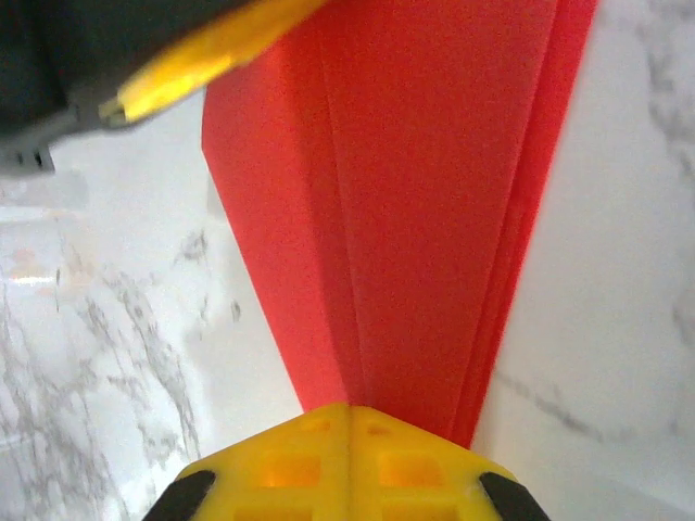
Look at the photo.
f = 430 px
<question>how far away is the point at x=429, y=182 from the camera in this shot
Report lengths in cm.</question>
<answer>8.3</answer>
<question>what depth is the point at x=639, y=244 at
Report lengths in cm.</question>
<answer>6.2</answer>
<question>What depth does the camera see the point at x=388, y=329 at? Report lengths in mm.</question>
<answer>90</answer>
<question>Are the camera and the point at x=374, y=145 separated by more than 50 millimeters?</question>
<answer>yes</answer>
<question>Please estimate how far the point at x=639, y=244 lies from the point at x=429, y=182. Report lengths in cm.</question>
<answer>3.6</answer>
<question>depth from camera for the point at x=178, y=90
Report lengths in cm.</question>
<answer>8.3</answer>
